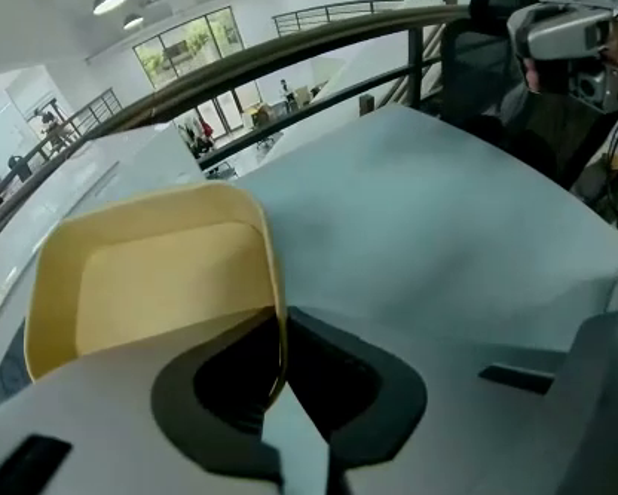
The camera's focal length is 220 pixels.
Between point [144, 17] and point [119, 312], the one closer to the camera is point [119, 312].
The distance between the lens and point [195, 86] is 15 inches.
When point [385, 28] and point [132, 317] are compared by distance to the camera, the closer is point [132, 317].
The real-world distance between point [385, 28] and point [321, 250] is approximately 29 inches.
